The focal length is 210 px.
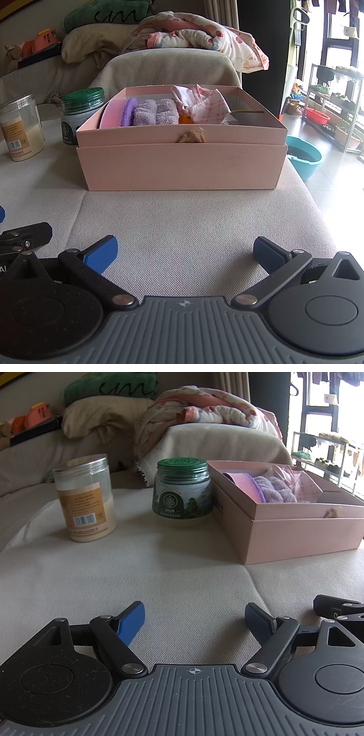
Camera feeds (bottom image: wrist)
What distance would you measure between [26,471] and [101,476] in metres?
1.048

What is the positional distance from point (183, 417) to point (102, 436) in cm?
54.3

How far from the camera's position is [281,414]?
783 mm

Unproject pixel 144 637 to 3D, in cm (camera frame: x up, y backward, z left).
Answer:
(-6.1, -14.4, 2.8)

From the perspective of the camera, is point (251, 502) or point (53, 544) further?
point (53, 544)

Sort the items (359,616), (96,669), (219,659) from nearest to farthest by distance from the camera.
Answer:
(96,669) → (359,616) → (219,659)

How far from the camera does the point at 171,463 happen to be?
24.8 centimetres

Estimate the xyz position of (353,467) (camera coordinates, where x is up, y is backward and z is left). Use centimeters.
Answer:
(89.8, -145.8, -172.9)

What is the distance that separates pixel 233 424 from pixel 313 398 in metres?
2.770

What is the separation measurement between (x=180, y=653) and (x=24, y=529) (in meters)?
0.349

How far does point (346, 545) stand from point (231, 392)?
799 millimetres

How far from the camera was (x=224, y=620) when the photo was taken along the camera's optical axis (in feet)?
0.508

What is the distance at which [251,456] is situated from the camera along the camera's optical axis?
1.240ft

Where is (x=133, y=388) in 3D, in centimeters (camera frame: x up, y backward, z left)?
(75.5, -71.5, 23.5)

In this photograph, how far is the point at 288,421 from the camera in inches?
32.08

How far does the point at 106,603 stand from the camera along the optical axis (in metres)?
0.171

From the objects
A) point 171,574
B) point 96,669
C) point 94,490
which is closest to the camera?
point 96,669

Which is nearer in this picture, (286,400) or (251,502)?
(251,502)

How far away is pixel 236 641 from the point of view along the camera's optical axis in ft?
0.456

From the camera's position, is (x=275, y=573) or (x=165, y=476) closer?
(x=275, y=573)

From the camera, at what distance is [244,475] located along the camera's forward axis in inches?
9.47

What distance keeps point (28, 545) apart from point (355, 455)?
8.096 ft

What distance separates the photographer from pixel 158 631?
5.87 inches
